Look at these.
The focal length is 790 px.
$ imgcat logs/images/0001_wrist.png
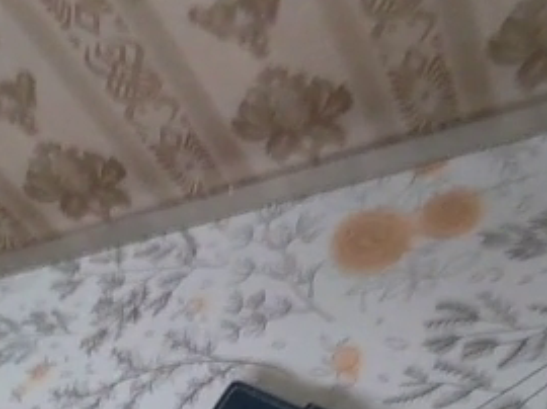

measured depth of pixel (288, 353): 375 mm
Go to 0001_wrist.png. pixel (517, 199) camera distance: 381 mm
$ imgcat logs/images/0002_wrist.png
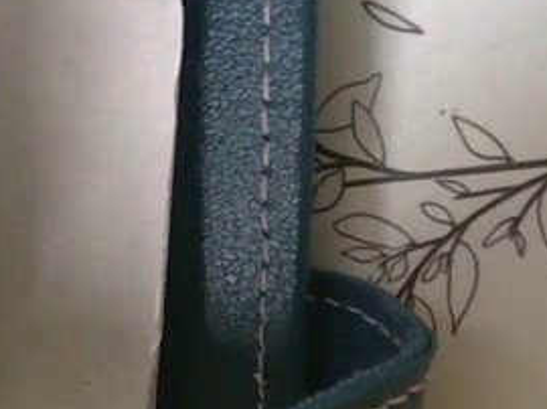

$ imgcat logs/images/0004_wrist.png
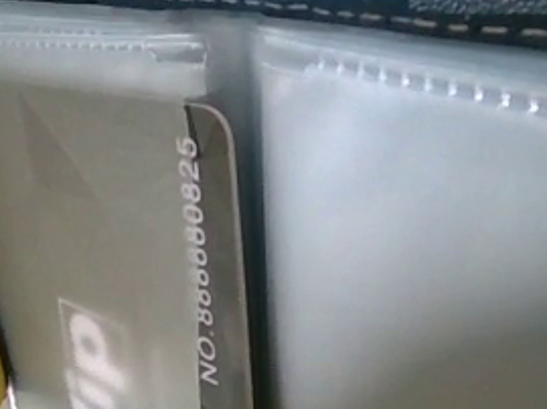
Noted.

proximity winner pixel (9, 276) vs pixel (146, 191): Pixel (146, 191)
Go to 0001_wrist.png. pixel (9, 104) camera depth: 434 mm
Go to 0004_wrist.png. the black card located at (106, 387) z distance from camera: 102 mm
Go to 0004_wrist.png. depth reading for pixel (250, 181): 82 mm
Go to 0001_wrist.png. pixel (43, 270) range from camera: 479 mm
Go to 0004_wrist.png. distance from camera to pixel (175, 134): 81 mm
